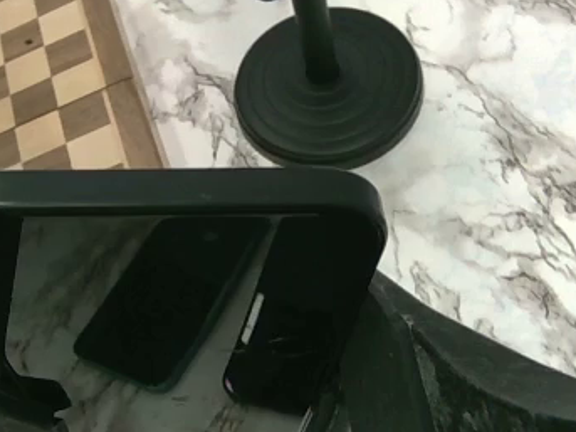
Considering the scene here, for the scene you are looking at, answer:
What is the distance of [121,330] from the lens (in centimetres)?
12.1

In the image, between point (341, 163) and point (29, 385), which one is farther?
point (341, 163)

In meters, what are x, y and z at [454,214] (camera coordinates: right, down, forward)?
(0.087, -0.001, 0.364)

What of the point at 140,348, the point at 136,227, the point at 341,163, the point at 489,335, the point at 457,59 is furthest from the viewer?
the point at 457,59

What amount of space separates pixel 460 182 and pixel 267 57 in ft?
0.448

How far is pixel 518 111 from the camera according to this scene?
38.4 centimetres

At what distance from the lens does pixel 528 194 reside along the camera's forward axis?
36.3 centimetres

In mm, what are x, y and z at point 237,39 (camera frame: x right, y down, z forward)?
(-34, -119, 438)

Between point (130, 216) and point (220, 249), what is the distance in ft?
0.054

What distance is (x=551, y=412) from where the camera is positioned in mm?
66

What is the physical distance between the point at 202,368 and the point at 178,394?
0.44 inches

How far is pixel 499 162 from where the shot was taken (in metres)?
0.373

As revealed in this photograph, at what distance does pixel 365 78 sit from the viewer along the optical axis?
1.271 feet

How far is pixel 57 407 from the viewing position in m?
0.141

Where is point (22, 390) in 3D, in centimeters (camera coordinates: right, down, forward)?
(-5.6, 3.7, 13.5)

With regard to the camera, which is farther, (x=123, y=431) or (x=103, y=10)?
(x=103, y=10)

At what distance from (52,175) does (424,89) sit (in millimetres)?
331

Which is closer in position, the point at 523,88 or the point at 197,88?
the point at 523,88

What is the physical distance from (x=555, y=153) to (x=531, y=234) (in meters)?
0.050

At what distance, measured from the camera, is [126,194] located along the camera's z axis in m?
0.095

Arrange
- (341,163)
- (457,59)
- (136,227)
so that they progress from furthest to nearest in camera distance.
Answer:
(457,59) → (341,163) → (136,227)

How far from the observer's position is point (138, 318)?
0.119 metres

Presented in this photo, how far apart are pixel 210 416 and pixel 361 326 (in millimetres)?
47
